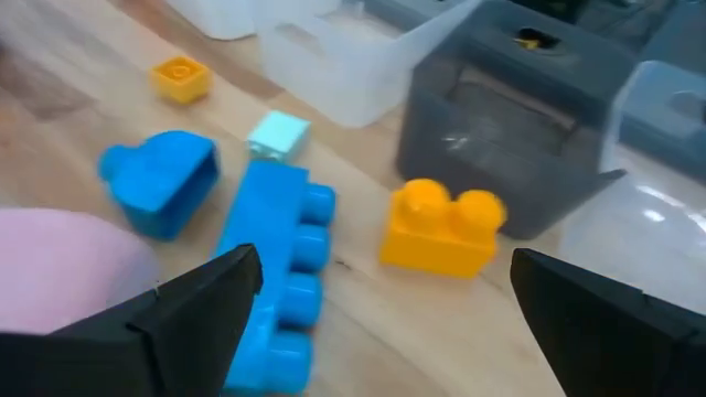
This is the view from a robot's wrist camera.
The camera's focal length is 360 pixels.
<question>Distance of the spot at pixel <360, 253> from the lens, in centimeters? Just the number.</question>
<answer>23.6</answer>
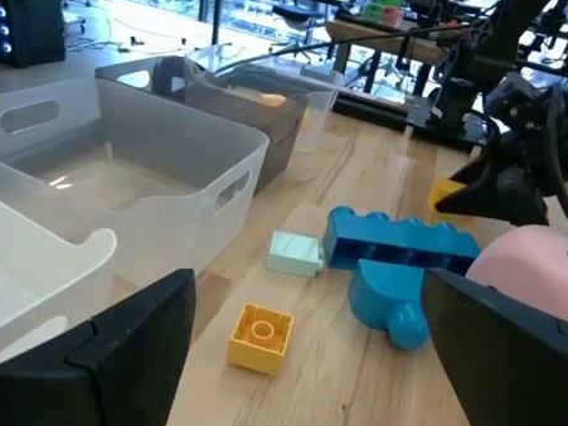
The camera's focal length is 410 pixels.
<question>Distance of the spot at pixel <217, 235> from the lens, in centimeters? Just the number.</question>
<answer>30.4</answer>
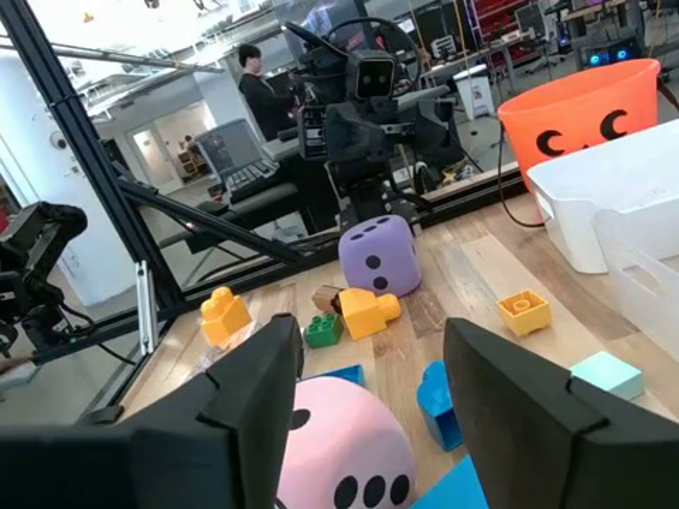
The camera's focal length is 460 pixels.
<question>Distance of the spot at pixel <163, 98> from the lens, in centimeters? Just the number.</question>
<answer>445.2</answer>
